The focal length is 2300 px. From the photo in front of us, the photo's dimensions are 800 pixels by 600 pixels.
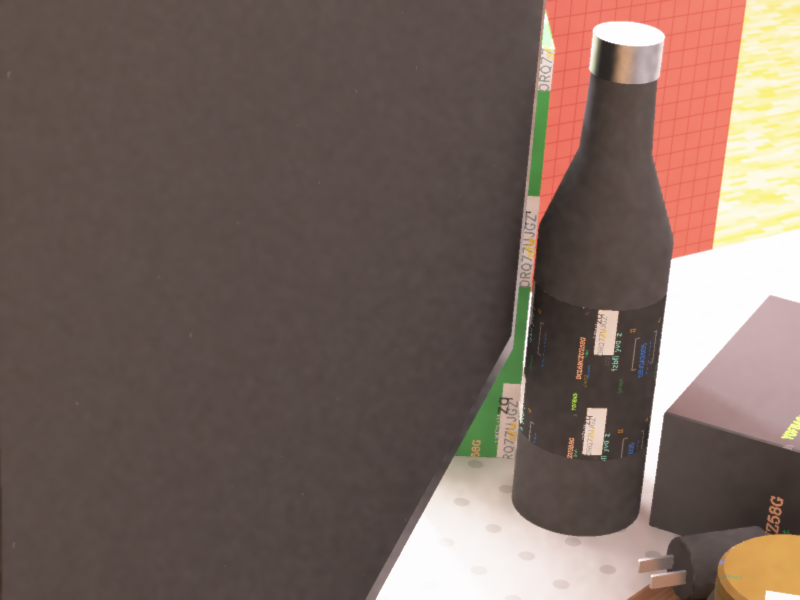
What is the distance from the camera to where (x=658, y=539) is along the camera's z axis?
1.048 meters

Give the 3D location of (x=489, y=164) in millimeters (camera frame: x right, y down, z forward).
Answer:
(36, -54, 918)

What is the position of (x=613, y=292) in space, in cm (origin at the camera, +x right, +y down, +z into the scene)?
(9.2, -0.3, 99.2)

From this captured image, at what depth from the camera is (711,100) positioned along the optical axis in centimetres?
166.1

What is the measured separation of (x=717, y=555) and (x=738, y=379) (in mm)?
104

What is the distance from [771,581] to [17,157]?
46.5cm

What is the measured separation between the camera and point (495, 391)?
1089mm

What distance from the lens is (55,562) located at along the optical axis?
0.515m

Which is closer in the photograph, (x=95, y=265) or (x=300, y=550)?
(x=95, y=265)

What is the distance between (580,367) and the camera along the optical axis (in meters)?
1.009

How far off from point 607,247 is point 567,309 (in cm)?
3.5

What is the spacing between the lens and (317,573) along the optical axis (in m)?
0.759

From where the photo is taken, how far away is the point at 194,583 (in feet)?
2.046

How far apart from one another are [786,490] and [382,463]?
0.860 feet

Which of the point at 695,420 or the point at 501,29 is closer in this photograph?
the point at 501,29

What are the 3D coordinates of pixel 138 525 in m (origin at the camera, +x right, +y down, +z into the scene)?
(-0.065, 0.056, 0.568)

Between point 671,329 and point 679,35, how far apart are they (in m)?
0.428

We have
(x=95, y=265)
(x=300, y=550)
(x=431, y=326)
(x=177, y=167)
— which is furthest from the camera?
(x=431, y=326)

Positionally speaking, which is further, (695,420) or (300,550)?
(695,420)

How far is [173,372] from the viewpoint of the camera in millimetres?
573

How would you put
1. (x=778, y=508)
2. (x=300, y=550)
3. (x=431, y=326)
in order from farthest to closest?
(x=778, y=508), (x=431, y=326), (x=300, y=550)

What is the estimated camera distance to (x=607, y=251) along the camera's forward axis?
98.5cm

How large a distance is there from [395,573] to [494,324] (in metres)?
0.119
